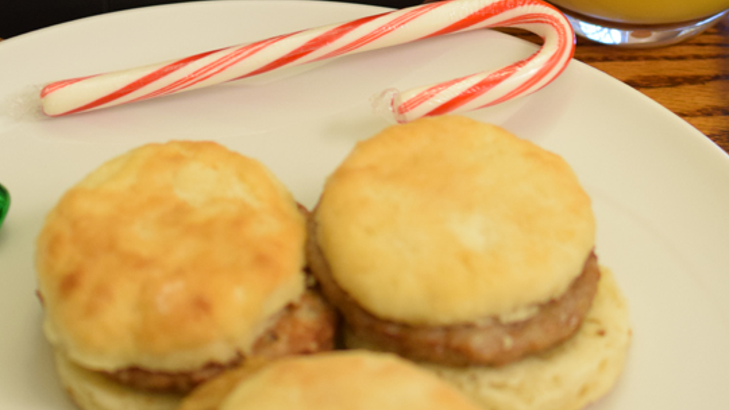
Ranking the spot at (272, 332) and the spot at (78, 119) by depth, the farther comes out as the spot at (78, 119).
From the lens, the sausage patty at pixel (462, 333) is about 45 cm away.
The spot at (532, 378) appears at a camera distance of 46 cm.
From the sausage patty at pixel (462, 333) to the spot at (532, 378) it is 2 cm.
